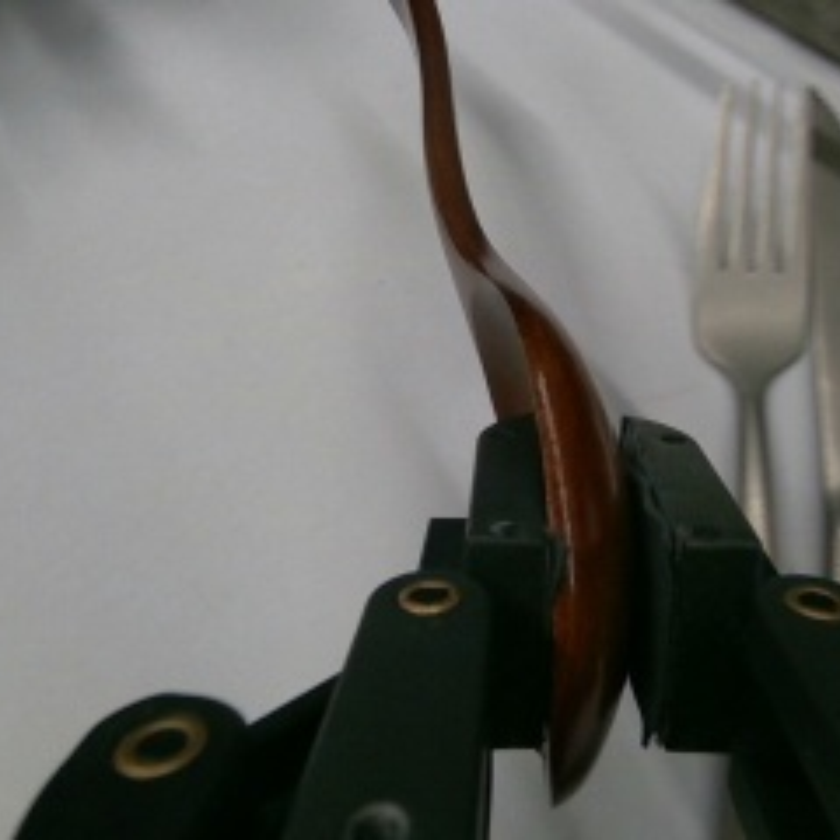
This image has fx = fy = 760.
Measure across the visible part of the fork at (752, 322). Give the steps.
True size ~ 2.3 cm
Edge pixels: (694, 322), (806, 322)
Apparent size = 806 - 694 = 112 px
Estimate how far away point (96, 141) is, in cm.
22.2
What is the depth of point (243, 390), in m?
0.168
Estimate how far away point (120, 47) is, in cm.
24.7
